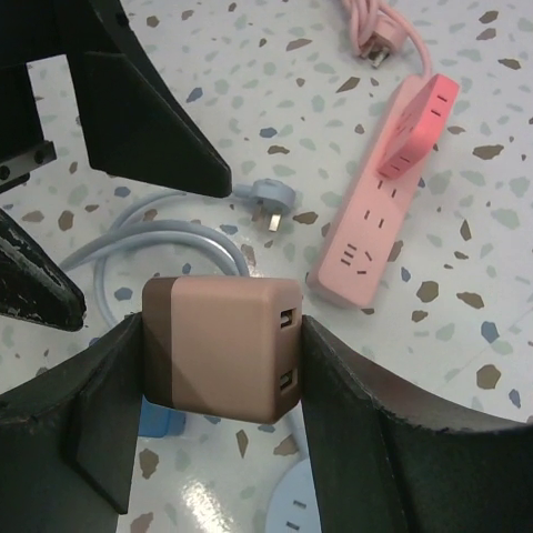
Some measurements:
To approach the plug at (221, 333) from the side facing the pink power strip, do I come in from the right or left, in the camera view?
Right
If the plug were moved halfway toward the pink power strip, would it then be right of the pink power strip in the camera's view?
No
